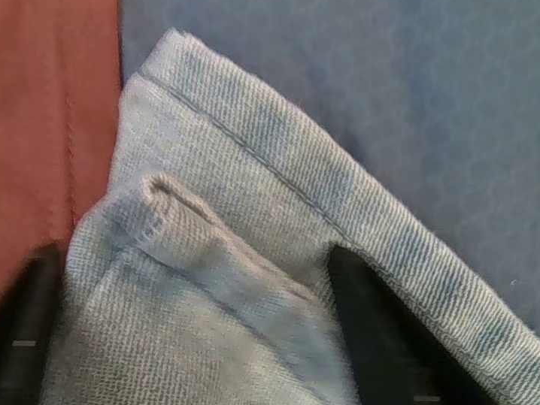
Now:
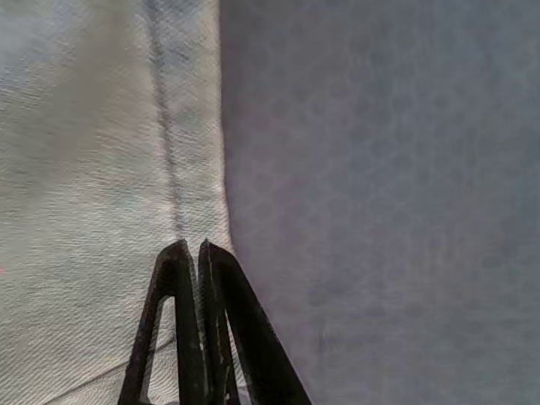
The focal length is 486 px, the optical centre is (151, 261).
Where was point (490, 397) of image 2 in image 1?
out of view
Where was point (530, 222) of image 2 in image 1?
out of view
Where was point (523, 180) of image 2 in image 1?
out of view
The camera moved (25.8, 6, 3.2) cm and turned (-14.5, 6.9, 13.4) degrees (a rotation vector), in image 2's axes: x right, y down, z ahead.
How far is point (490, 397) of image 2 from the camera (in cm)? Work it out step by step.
Match in image 1: out of view, so can't triangulate
Depth ~ 15.2 cm
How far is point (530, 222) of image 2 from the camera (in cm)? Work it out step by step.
Match in image 1: out of view, so can't triangulate
Depth ~ 13.4 cm
